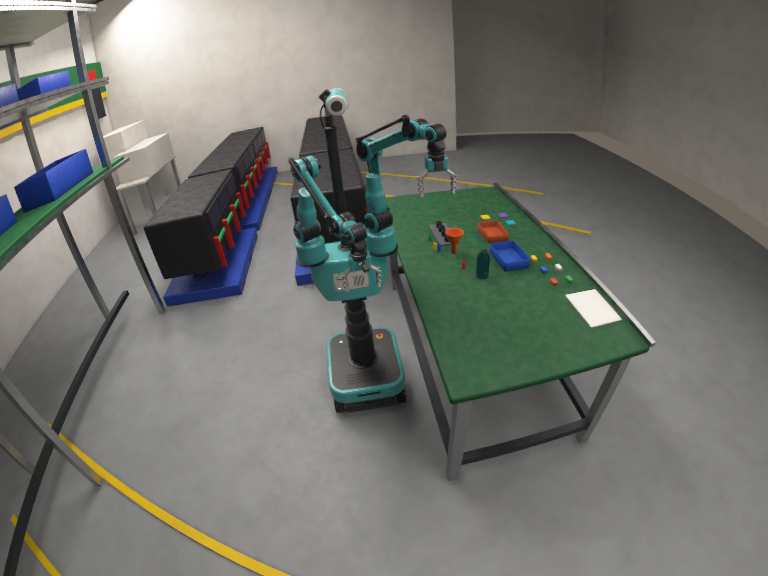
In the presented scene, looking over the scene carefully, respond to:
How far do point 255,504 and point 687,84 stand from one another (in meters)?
8.991

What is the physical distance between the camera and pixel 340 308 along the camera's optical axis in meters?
3.251

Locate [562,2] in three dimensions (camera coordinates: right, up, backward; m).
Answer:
(4.073, 6.514, -6.349)

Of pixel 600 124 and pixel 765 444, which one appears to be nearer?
pixel 765 444

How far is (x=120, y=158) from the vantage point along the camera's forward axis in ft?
8.791

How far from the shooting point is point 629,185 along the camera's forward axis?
5265 mm

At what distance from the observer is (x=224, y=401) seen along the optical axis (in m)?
2.476

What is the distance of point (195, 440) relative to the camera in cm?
220.0

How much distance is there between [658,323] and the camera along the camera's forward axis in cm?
271.4

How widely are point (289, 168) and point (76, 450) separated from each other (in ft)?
18.941

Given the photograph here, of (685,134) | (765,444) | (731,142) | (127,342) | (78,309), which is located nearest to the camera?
(765,444)

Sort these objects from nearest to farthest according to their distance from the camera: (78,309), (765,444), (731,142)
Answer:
(765,444)
(78,309)
(731,142)

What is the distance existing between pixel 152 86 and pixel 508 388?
7171 millimetres

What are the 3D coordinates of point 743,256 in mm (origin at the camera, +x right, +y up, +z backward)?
(4683, 410, -3410)

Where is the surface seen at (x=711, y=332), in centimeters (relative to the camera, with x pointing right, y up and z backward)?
(292.3, -39.7, -251.9)

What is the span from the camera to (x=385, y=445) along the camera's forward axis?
214.7 cm

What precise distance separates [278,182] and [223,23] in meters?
3.026

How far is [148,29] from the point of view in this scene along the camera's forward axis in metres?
4.636

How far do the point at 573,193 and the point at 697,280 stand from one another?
2.350 m

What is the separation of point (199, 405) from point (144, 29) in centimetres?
637.5

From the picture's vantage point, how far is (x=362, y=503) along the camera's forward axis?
1.846 metres

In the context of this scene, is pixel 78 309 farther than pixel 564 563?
Yes

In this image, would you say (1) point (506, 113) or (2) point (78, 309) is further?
(1) point (506, 113)
